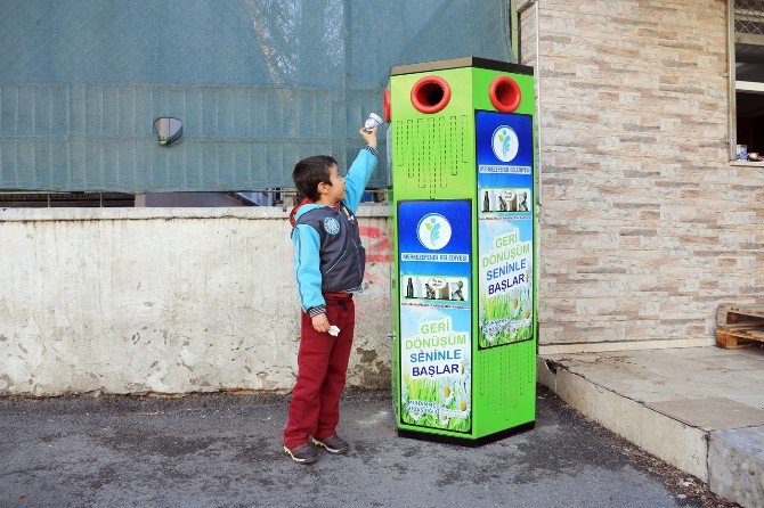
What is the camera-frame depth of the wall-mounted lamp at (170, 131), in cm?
457.0
